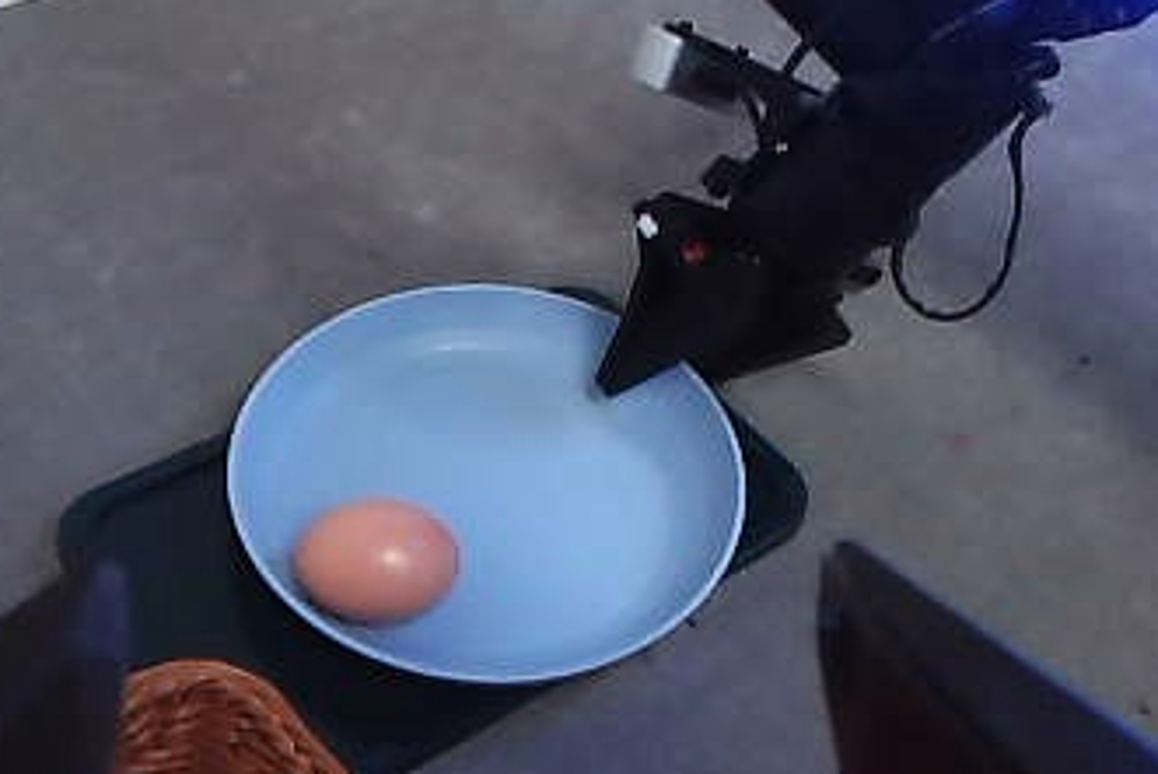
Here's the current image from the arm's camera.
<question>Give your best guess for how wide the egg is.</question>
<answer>approximately 5.9 centimeters</answer>
